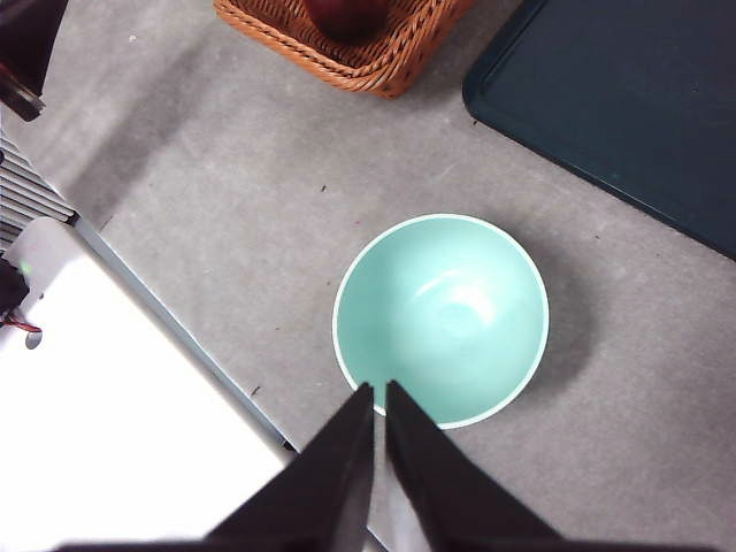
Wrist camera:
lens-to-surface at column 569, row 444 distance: 29.4 cm
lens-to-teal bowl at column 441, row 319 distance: 33.2 cm
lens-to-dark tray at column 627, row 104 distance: 33.4 cm
